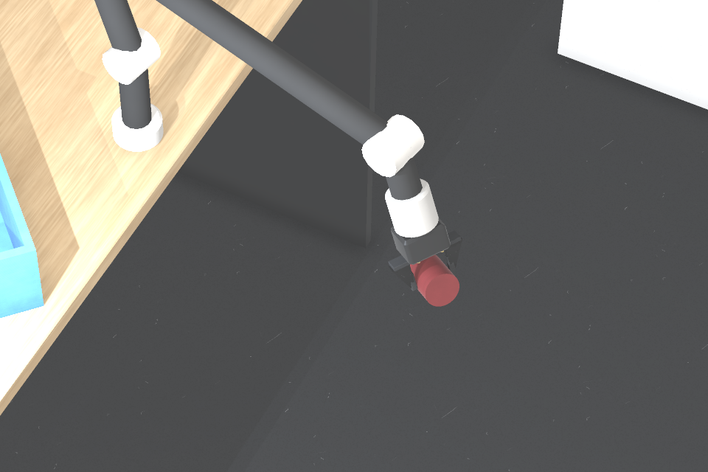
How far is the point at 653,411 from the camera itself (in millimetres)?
4199

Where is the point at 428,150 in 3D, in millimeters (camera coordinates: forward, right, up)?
(4561, 140, 161)

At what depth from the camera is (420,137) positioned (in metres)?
3.04

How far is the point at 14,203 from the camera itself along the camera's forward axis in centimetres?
319.3

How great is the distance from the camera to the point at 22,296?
3207 millimetres

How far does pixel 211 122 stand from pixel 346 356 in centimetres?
89.4

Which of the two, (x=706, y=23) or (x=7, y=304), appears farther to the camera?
(x=706, y=23)

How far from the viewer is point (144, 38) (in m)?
3.29

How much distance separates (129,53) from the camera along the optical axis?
3272 millimetres

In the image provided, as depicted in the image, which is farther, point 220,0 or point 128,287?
point 128,287

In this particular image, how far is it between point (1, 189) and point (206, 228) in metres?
1.22

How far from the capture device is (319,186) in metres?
4.34

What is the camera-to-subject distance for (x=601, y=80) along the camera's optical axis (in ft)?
15.35

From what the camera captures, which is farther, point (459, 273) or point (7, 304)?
point (459, 273)

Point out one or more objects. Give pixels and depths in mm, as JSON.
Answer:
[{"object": "cylinder", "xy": [435, 281], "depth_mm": 3140}]

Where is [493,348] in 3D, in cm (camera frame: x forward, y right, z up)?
(427.8, 24.5, -19.7)

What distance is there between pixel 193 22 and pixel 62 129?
39.9cm

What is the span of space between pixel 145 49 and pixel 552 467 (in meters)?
1.23
